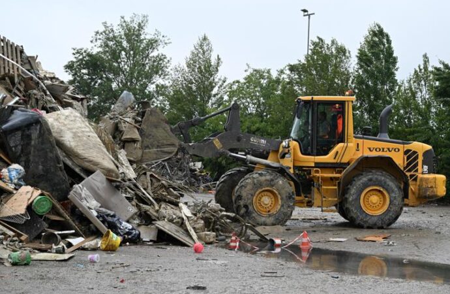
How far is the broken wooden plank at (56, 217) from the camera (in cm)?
1054.3
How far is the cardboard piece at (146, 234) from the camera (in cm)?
1141.4
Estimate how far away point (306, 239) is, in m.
11.91
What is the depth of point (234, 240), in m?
11.75
